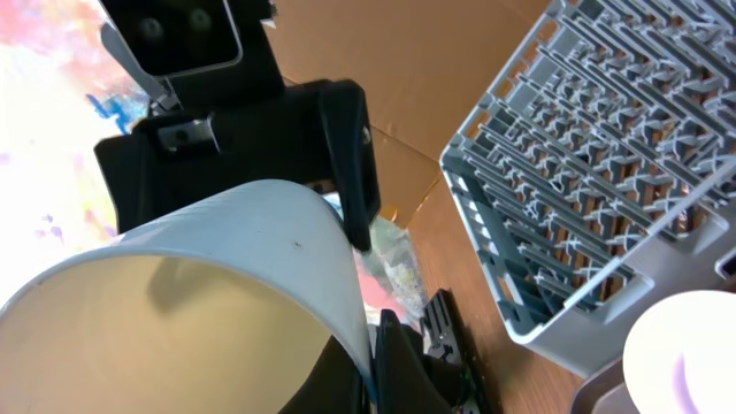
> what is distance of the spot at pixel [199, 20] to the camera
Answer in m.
~0.144m
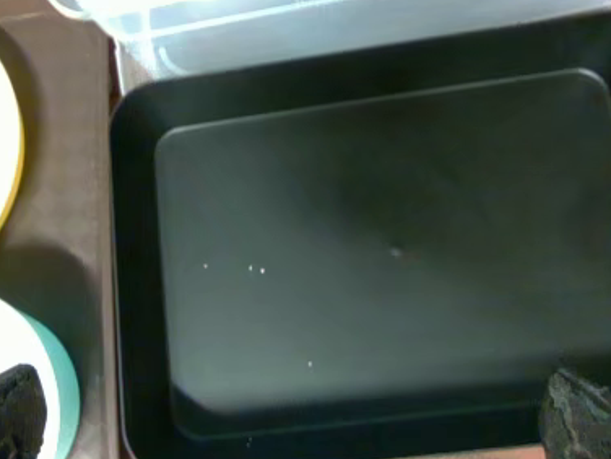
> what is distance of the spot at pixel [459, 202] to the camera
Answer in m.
~0.278m
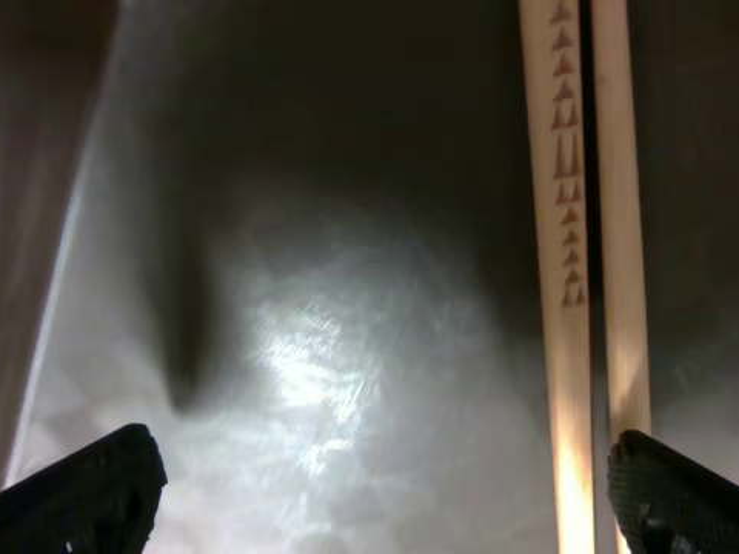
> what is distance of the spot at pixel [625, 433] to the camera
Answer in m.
~0.090m
